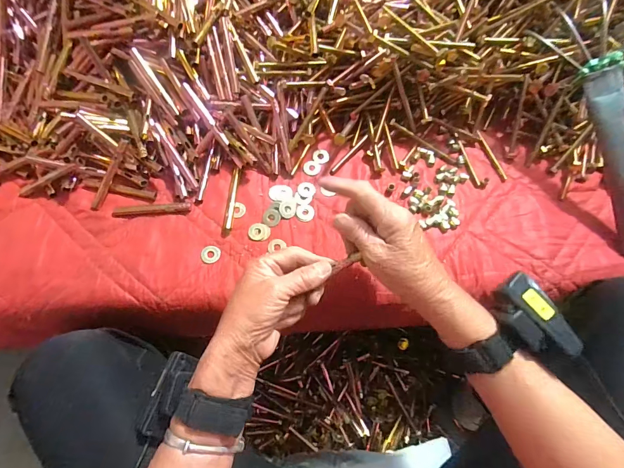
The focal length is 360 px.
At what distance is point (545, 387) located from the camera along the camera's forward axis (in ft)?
0.924

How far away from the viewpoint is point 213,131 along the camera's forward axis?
0.432 m

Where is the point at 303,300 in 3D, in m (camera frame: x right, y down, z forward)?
(-0.008, 0.064, 0.342)

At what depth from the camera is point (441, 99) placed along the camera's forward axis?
0.490m

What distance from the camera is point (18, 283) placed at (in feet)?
1.246

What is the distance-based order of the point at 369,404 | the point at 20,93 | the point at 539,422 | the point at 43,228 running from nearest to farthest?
the point at 539,422 → the point at 43,228 → the point at 20,93 → the point at 369,404

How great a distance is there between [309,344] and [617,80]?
54.9 cm

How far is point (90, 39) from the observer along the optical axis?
1.334 feet

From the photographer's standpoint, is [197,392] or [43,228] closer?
[197,392]

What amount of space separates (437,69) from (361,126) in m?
0.112

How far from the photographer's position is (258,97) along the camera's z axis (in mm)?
459

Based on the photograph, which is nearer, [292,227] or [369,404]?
[292,227]

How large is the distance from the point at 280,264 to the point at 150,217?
0.189m

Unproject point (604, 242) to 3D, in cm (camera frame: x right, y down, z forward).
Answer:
(35.6, 1.1, 44.4)

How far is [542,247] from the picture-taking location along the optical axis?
439mm

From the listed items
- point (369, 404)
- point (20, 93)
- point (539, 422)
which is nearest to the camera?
point (539, 422)

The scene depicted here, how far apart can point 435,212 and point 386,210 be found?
16.3 centimetres

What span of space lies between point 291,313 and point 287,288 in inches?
1.45

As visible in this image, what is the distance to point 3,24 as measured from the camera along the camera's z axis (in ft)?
1.430

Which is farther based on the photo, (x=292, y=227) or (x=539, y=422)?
(x=292, y=227)

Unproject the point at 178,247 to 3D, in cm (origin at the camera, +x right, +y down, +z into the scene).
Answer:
(-15.6, 1.5, 41.1)

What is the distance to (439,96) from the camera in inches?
19.27

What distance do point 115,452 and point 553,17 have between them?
0.677 m
